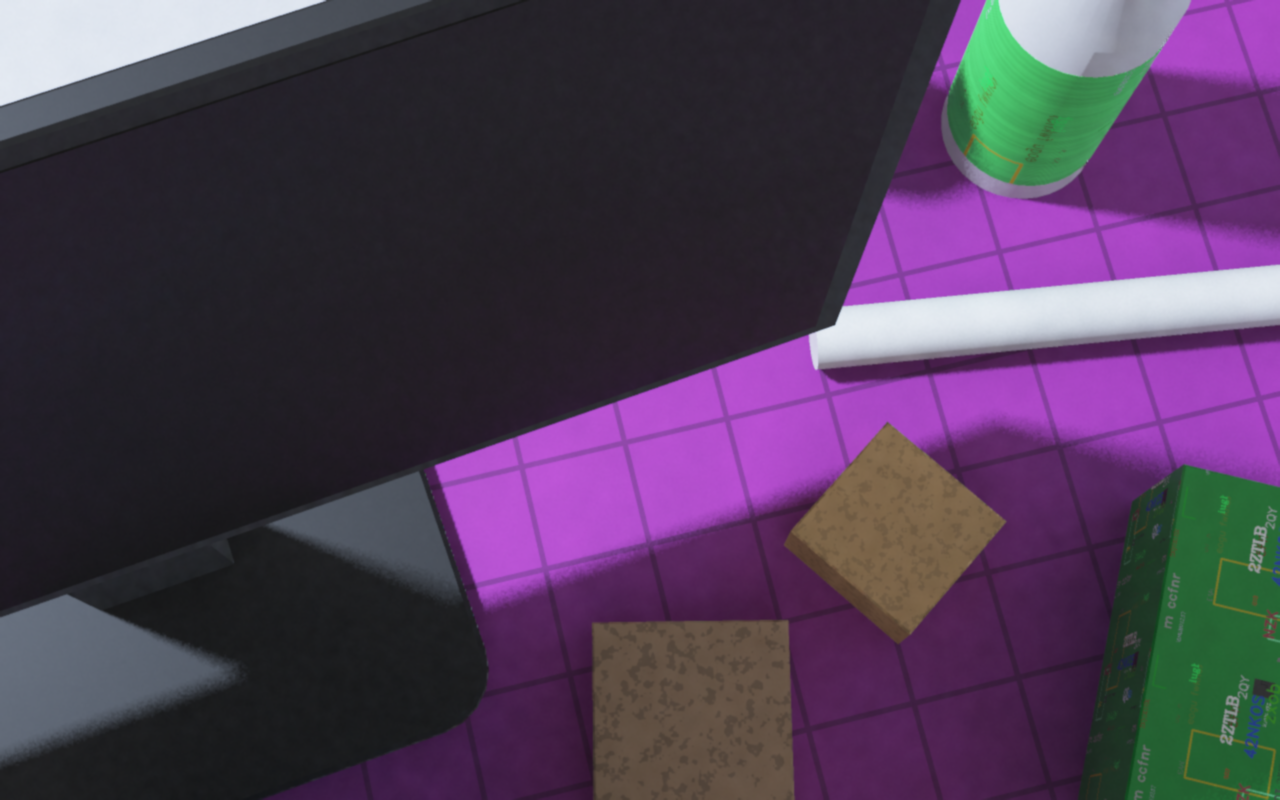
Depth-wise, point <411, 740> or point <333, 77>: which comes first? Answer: Point <333, 77>.
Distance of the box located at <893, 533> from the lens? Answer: Approximately 70.6 centimeters.
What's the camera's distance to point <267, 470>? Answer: Approximately 57.6 centimeters.
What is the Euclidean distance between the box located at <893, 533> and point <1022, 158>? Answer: Approximately 16.2 centimeters.
